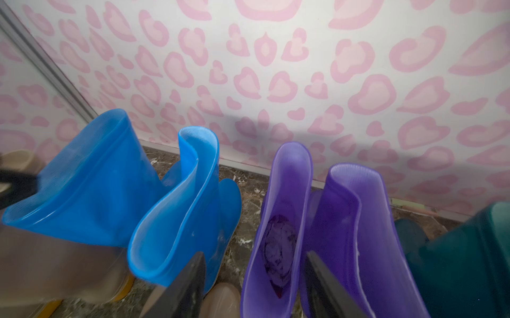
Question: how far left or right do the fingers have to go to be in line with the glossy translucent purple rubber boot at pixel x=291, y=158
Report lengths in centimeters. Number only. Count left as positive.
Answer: -4.4

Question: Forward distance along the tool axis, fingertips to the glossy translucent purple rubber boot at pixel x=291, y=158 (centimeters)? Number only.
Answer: 12.8

